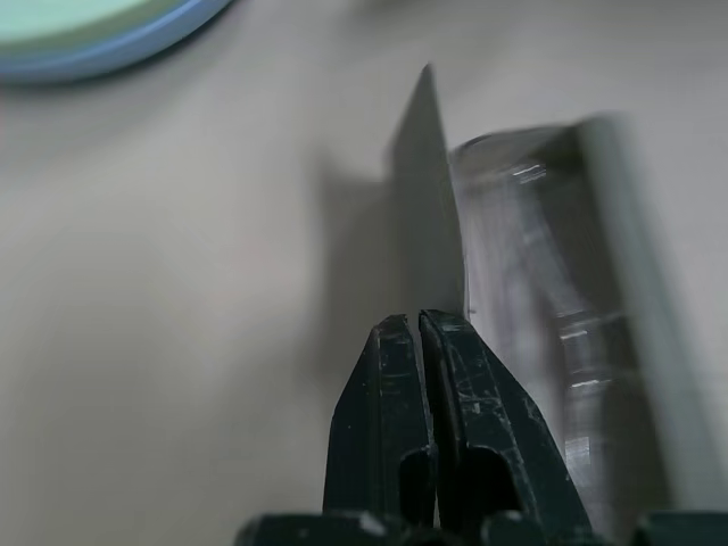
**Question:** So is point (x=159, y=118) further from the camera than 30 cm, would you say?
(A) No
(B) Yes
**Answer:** A

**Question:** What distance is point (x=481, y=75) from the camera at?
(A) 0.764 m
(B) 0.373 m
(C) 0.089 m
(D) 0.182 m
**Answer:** D

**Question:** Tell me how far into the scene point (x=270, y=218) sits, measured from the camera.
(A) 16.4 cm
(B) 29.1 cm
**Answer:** A

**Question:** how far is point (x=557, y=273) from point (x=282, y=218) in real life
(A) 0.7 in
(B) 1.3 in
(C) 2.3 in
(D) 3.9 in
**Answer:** D

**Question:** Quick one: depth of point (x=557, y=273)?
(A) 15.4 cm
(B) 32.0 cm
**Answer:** A

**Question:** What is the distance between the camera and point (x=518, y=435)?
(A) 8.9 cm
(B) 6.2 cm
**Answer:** B

